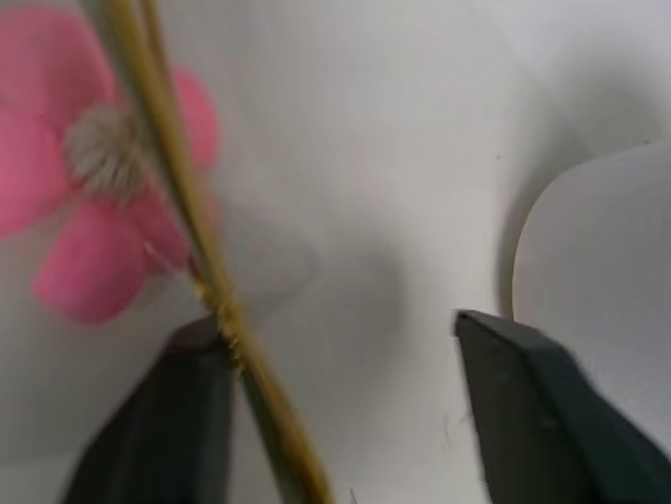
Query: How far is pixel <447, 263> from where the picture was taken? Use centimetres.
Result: 13.7 cm, roughly.
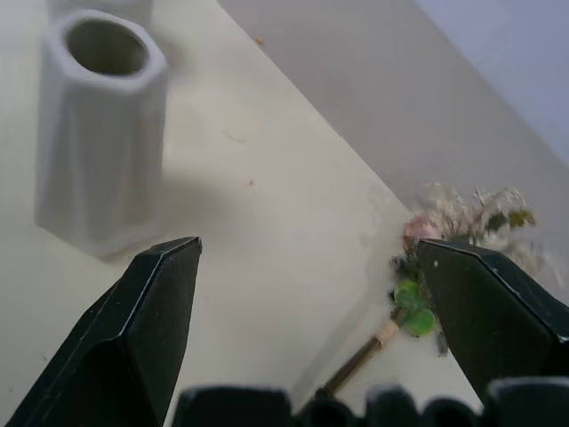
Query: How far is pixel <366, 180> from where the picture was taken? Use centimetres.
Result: 40.4 cm, roughly.
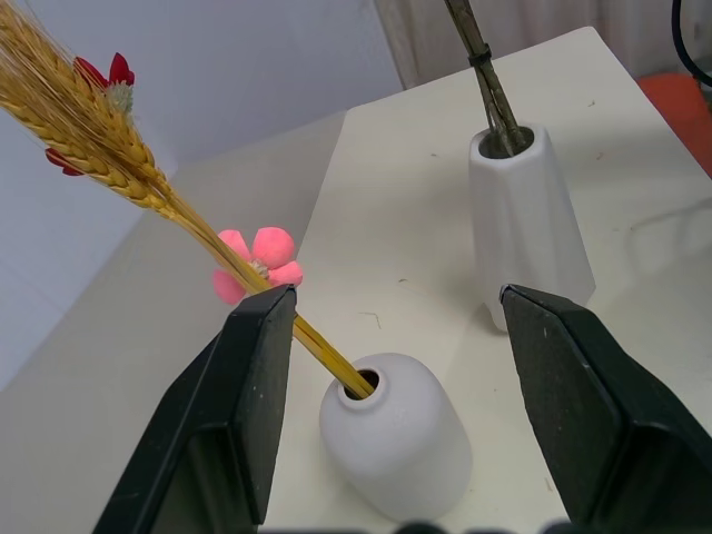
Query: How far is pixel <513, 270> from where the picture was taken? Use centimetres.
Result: 28.4 cm, roughly.
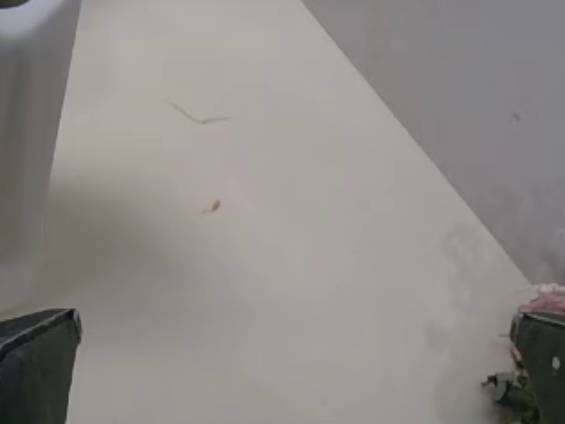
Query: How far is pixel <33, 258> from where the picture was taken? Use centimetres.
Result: 23.6 cm, roughly.
